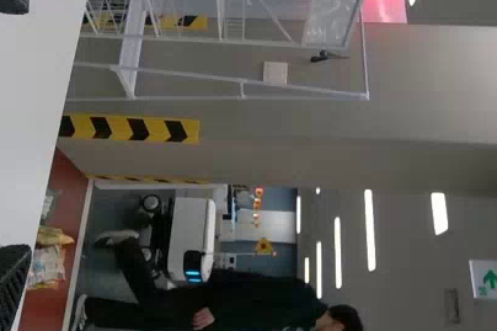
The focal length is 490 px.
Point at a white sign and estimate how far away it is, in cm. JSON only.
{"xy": [490, 275], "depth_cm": 290.7}
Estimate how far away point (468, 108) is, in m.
2.32
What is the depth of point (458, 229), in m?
3.80
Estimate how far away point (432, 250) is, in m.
4.33
